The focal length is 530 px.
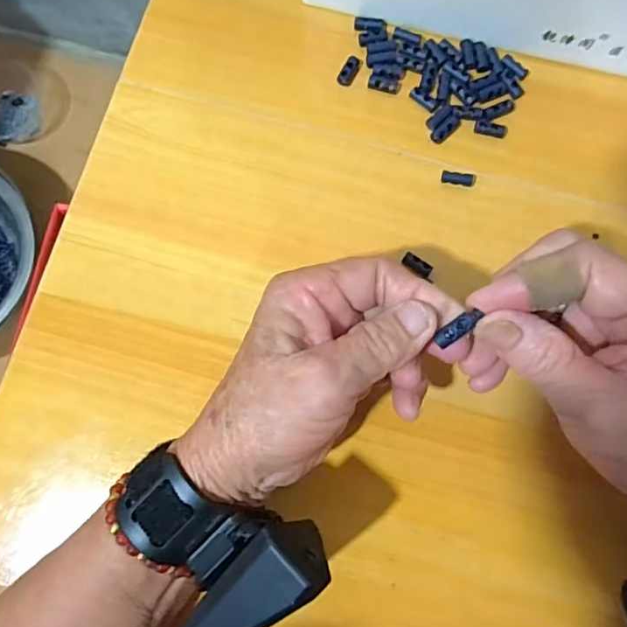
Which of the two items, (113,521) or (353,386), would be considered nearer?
(353,386)

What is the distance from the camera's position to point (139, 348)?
1.030ft

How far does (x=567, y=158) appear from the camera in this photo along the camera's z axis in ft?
1.07

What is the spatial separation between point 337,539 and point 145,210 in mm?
223

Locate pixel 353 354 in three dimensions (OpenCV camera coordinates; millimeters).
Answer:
(16, 16, 215)

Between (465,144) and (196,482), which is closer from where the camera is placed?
(196,482)

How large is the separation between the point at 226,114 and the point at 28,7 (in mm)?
724

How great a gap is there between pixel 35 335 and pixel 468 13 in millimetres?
323

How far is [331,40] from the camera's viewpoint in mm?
338

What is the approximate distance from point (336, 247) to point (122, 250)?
0.13m

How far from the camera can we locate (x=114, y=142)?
1.096 feet

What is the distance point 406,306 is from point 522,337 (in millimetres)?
50

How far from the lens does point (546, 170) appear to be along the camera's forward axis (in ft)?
1.06

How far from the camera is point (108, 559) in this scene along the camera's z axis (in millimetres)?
232

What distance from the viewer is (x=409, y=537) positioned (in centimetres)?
29.3

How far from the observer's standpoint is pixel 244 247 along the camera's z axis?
0.32 metres

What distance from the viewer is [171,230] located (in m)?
0.32

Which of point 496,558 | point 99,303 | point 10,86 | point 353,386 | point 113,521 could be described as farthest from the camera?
point 10,86

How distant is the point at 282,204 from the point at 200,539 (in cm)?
19.2

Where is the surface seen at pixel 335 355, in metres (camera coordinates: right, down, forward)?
(0.009, 0.017, 0.213)

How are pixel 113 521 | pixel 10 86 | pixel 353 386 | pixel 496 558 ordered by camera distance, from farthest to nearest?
pixel 10 86, pixel 496 558, pixel 113 521, pixel 353 386

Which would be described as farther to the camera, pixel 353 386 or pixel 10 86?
pixel 10 86

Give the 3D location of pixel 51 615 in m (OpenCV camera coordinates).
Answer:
(-0.111, 0.128, 0.232)
